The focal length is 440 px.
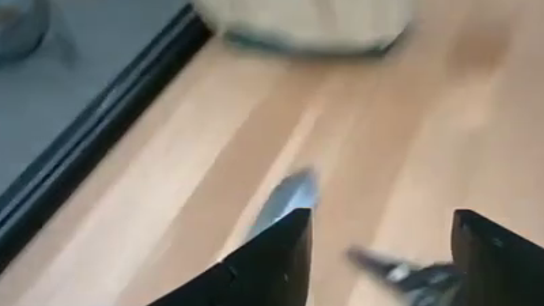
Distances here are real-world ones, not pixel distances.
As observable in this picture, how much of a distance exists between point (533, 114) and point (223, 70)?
0.895ft

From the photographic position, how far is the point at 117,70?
2.070 m

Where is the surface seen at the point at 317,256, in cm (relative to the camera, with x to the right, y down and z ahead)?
(2.9, 6.5, 27.5)

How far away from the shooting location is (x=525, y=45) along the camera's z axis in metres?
0.343

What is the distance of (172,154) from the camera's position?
1.212 feet

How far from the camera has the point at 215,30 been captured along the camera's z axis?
1.545 feet

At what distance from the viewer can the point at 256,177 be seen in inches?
12.99

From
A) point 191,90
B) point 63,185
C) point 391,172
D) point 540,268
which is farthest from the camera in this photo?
point 191,90

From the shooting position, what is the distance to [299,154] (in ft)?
1.091

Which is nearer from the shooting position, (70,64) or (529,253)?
(529,253)

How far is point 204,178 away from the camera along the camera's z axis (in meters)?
0.343

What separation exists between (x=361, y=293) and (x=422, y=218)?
0.204ft

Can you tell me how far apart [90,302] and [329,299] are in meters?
0.155

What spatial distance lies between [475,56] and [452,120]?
0.077 metres

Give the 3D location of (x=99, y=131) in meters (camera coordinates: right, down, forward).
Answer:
(-0.139, -0.018, 0.386)

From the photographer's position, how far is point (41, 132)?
191.1cm

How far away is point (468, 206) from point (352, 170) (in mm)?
83

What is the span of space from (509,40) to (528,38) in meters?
0.016

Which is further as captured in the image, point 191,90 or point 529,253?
point 191,90

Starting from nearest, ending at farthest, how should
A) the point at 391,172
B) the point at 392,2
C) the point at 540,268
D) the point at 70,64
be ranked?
1. the point at 540,268
2. the point at 391,172
3. the point at 392,2
4. the point at 70,64

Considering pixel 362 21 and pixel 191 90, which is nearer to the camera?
pixel 362 21

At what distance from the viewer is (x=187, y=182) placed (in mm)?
345

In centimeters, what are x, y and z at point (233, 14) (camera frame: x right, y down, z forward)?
(-3.3, -12.2, 39.6)
